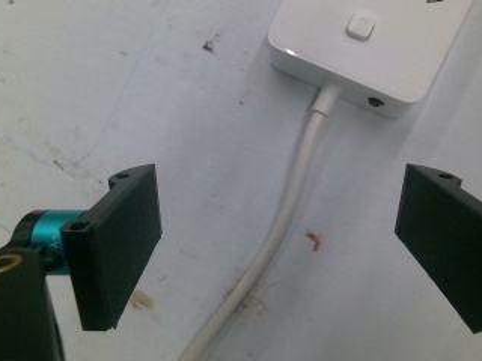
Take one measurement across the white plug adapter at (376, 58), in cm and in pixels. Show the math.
True size ≈ 8.4 cm
Opposite edges: (273, 58), (443, 58)
Apparent size = 443 − 273 = 170 px
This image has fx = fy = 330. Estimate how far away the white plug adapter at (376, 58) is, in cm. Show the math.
Distance = focal length × true size ÷ apparent size = 330 × 8.4 ÷ 170 = 16.3 cm
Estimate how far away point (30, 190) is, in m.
0.218
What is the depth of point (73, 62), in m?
0.221
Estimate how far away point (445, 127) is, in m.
0.181
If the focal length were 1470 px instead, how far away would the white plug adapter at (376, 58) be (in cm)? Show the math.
Distance = focal length × true size ÷ apparent size = 1470 × 8.4 ÷ 170 = 72.6 cm
